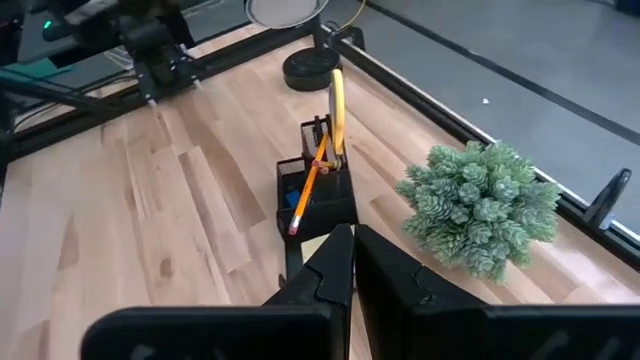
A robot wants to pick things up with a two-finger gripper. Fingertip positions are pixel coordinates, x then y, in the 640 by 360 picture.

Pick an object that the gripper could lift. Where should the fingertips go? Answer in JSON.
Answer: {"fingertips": [[299, 163], [350, 165]]}

